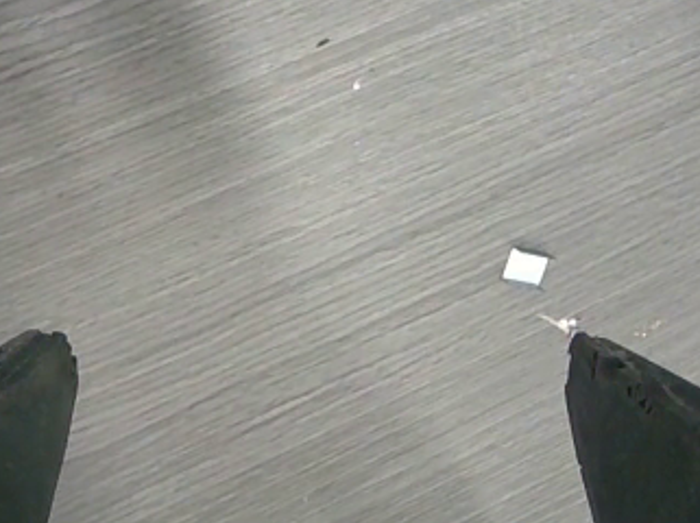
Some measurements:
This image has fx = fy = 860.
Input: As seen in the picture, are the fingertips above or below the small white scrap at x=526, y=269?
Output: Below
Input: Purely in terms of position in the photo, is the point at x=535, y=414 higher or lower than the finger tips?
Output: Lower
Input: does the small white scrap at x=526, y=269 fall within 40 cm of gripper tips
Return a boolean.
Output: True
